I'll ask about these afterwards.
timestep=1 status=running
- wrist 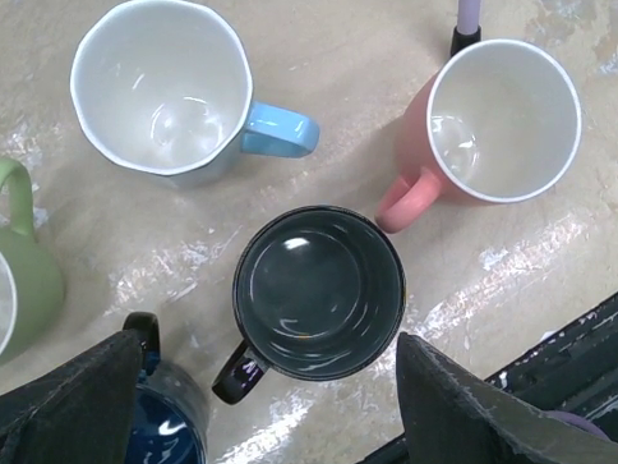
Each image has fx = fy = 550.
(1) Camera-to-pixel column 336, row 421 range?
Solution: 367 mm.
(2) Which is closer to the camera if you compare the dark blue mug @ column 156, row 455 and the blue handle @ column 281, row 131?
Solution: The blue handle.
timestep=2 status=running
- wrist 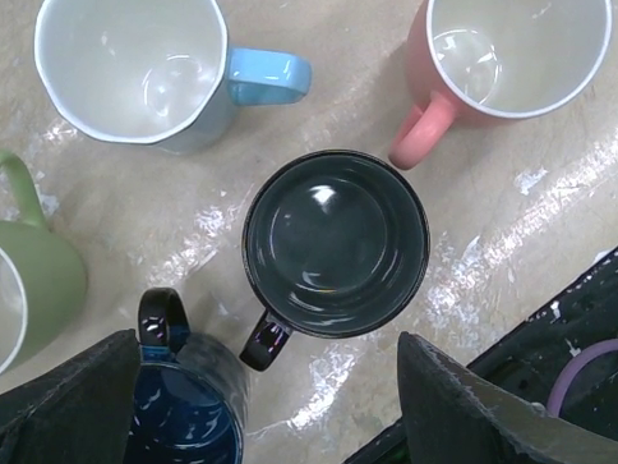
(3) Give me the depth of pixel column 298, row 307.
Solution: 276 mm.
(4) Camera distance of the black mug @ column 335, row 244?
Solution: 341 mm.
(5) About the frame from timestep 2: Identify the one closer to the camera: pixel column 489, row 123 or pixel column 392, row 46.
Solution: Pixel column 489, row 123.
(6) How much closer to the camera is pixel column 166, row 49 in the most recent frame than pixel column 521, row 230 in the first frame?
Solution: 69 mm.
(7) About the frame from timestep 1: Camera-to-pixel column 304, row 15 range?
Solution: 374 mm.
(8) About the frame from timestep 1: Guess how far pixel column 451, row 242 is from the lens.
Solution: 380 mm.
